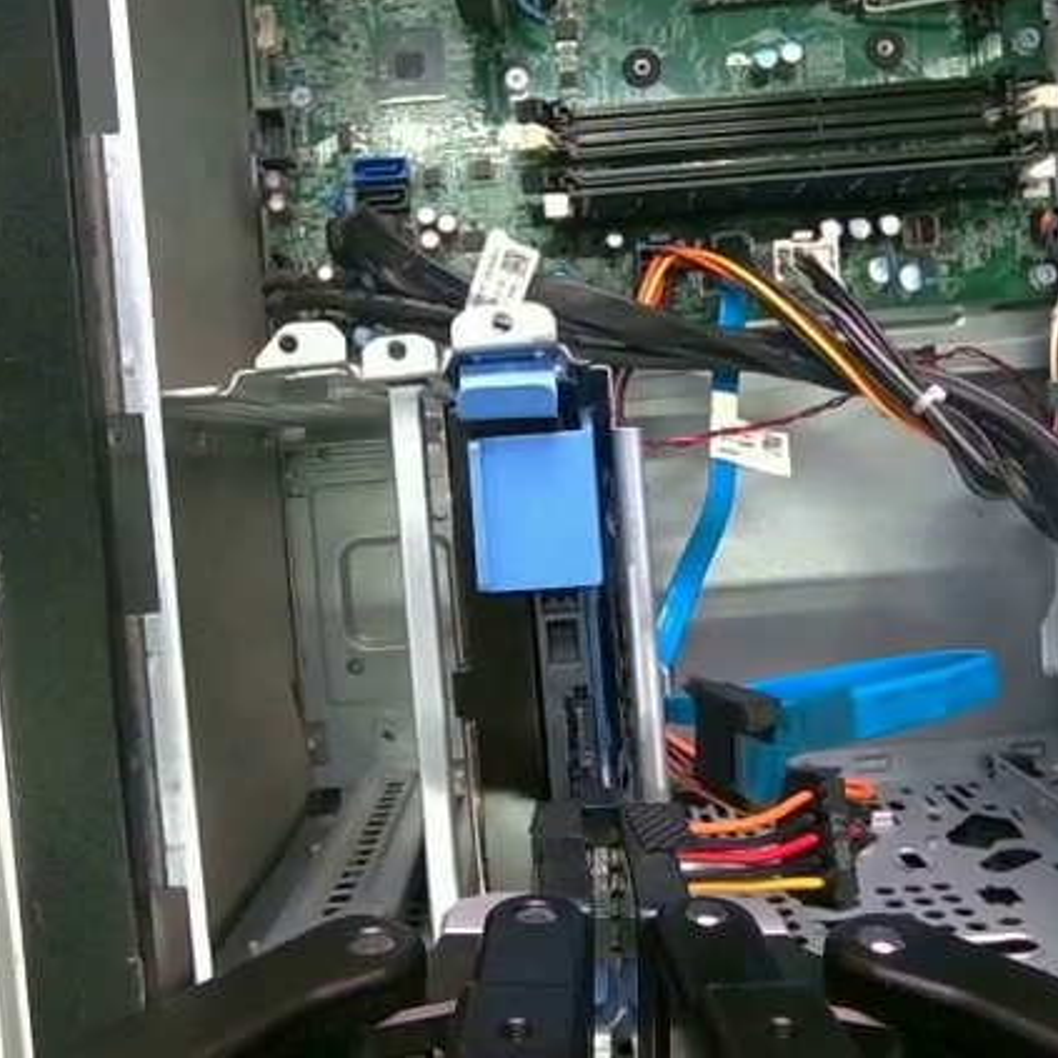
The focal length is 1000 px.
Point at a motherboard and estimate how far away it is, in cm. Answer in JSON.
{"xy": [604, 58], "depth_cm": 30.4}
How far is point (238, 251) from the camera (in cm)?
26.5
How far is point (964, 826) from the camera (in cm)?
28.0
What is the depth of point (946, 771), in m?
0.318
